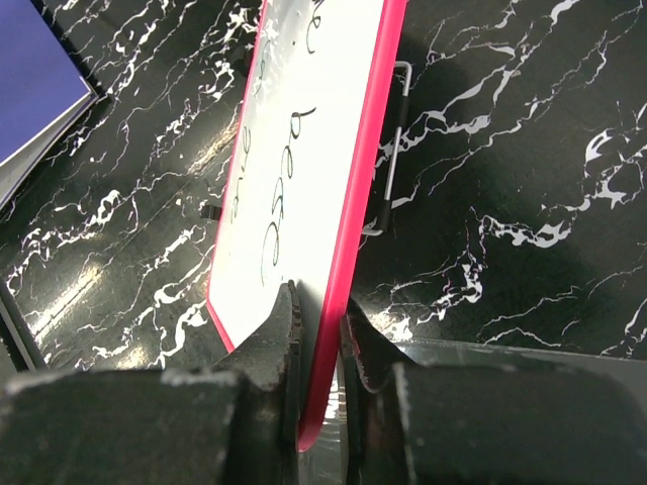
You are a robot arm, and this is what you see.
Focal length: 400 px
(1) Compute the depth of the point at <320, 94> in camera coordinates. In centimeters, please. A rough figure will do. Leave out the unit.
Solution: 17
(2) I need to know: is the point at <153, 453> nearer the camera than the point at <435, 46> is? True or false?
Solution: True.
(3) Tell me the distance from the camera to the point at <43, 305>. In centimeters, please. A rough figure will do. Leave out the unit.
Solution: 47
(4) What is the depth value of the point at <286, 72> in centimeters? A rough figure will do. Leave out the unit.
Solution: 23
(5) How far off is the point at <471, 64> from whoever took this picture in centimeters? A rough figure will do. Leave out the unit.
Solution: 33
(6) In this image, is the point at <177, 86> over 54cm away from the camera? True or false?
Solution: False.
